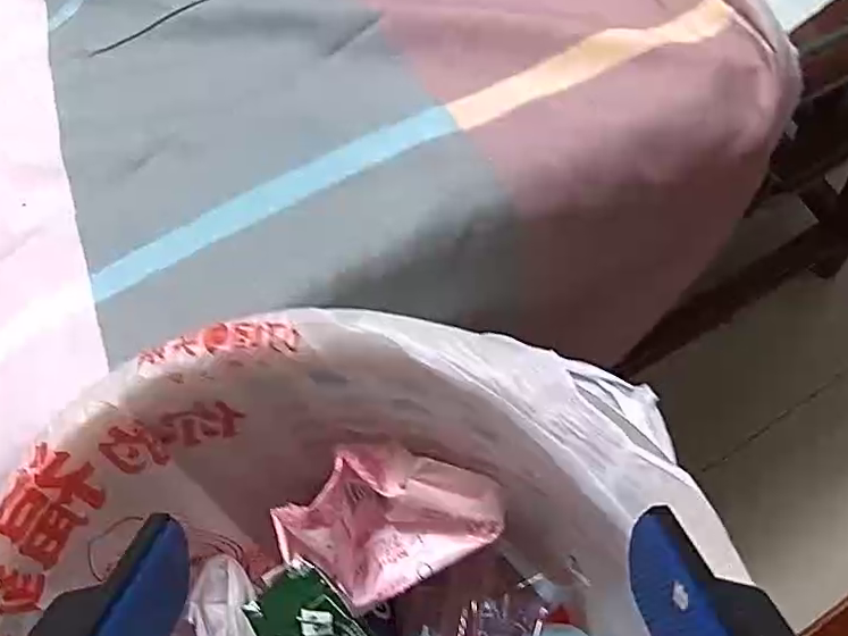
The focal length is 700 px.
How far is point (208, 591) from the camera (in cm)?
28.6
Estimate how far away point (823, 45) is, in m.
0.251
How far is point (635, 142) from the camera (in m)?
0.240
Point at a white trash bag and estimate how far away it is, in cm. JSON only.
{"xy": [579, 449], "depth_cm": 18.8}
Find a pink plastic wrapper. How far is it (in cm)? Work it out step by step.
Position in the image: (396, 515)
Opposite edges: (302, 558), (461, 469)
Apparent span = √((461 - 302)² + (558 - 469)²) = 182 px
Real span ≈ 7.1 cm
Distance = focal length · real span / apparent span = 700 · 7.1 / 182 = 27.3 cm
